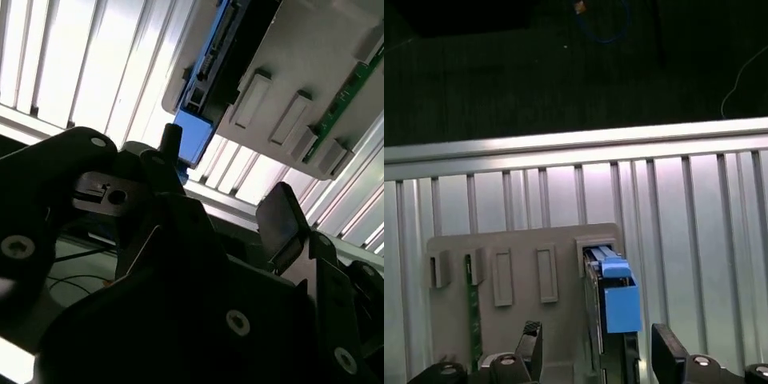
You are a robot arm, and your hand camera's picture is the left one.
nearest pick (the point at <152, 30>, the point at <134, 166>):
The point at <134, 166>.
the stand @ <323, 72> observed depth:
0.295 m.
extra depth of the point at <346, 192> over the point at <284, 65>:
0.079 m.
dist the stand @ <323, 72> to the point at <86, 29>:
0.228 m.
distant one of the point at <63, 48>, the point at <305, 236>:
The point at <63, 48>.
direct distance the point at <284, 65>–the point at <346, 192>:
0.174 m.
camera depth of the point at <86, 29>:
0.296 m.
